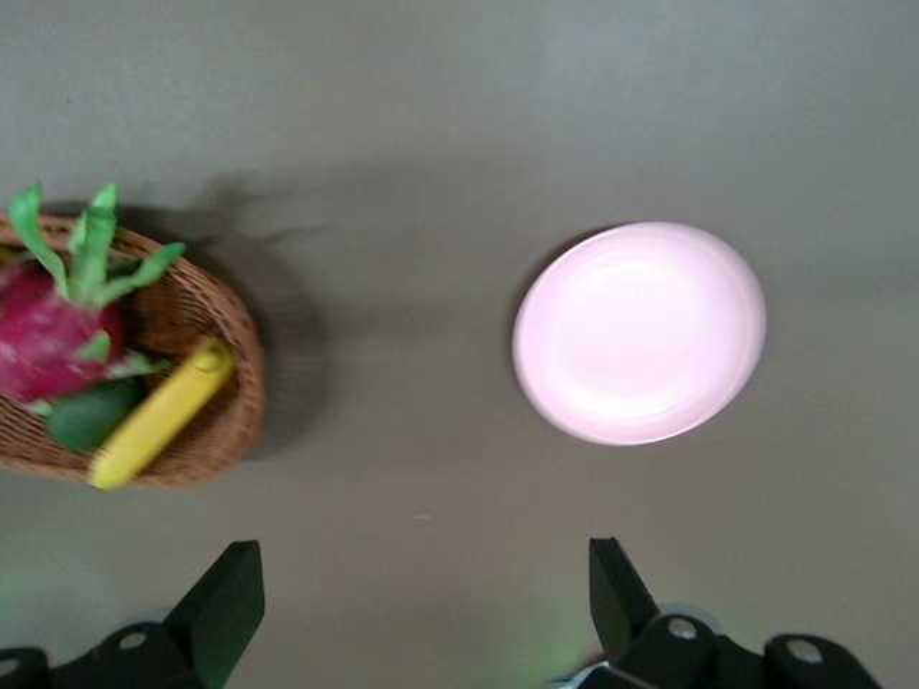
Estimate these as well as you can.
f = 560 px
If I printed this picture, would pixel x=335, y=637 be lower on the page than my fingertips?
yes

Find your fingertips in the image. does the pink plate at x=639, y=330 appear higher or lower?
higher

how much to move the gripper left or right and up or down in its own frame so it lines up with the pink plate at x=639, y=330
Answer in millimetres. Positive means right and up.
(+165, +37)

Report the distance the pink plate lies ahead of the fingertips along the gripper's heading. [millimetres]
315

